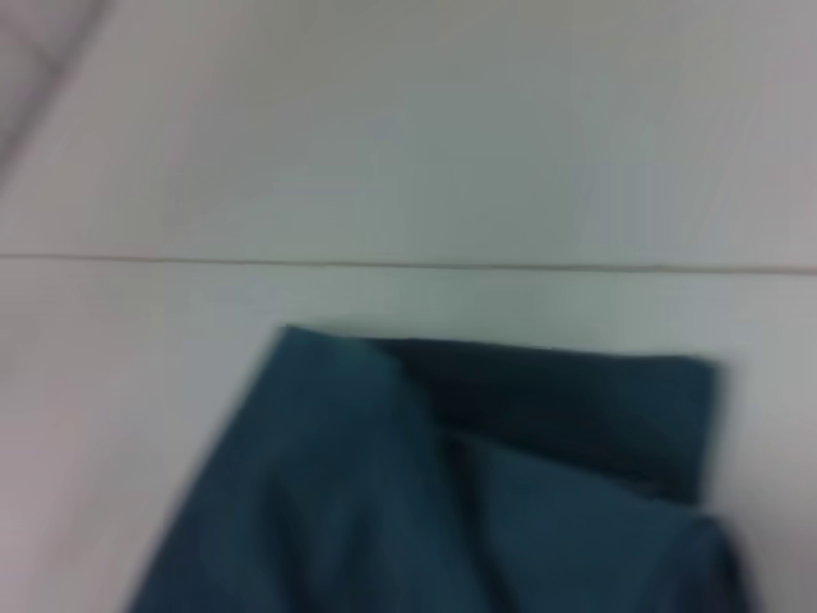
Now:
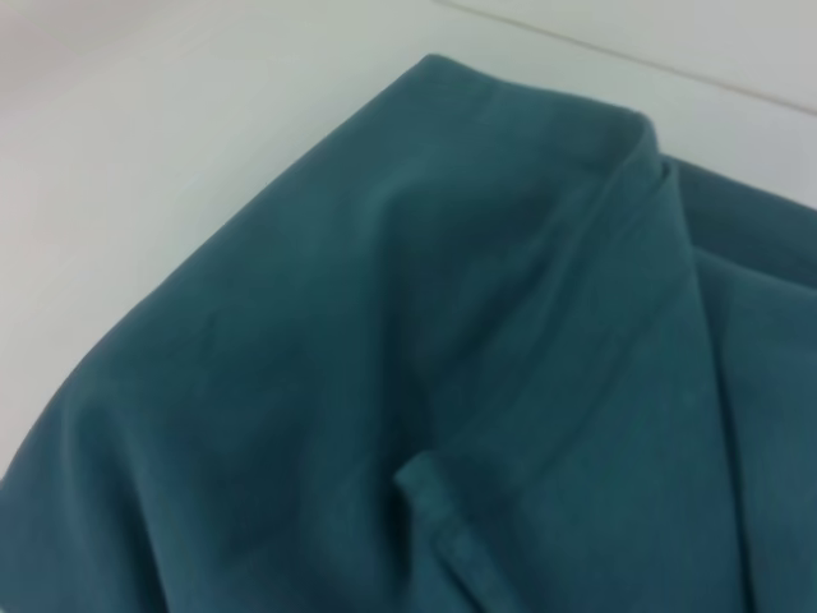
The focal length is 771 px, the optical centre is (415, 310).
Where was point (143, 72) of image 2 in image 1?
[114, 395]
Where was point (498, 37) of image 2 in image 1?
[358, 273]
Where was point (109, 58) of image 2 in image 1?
[87, 391]
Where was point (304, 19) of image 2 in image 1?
[218, 307]
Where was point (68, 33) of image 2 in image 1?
[54, 380]
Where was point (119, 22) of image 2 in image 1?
[88, 357]
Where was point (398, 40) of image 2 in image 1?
[288, 300]
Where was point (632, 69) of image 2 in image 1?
[457, 266]
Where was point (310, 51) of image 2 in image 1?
[228, 333]
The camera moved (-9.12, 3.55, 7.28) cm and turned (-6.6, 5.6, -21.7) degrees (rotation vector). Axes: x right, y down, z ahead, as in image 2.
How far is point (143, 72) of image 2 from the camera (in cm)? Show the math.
Match in image 1: (114, 395)
Lens distortion: small
Corrected for the turn = (114, 395) rotated by (6.6, -5.6, 21.7) degrees = (30, 172)
Disparity in x = 30 - 143 = -113 px
Pixels from centre = 30 - 415 = -385 px
Depth = (focal length * move right - pixels from centre * move ahead) / disparity = (771 * (-9.12) - (-385) * 7.28) / (-113) = (-7031.52 - (-2802.8)) / (-113) = -4228.72 / (-113) = 37.4 cm
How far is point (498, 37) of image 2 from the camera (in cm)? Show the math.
Match in image 1: (358, 273)
Lens distortion: small
Corrected for the turn = (358, 273) rotated by (6.6, -5.6, 21.7) degrees = (317, 151)
Disparity in x = 317 - 498 = -181 px
Pixels from centre = 317 - 415 = -98 px
Depth = (focal length * move right - pixels from centre * move ahead) / disparity = (771 * (-9.12) - (-98) * 7.28) / (-181) = (-7031.52 - (-713.44)) / (-181) = -6318.08 / (-181) = 34.9 cm
